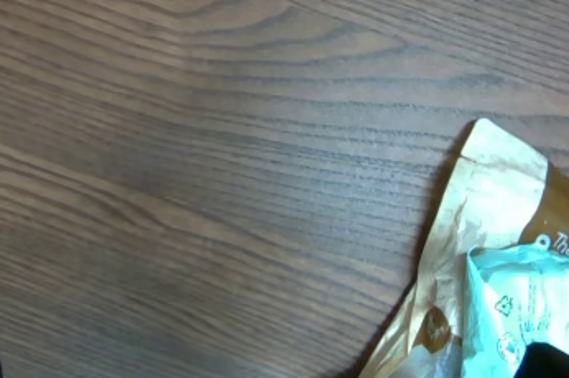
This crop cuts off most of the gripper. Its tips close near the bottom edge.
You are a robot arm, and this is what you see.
Relative to the gripper, the teal packet at (538, 293) is on the right.
The approach-axis offset between the TCP and the teal packet at (538, 293) is 12 centimetres.
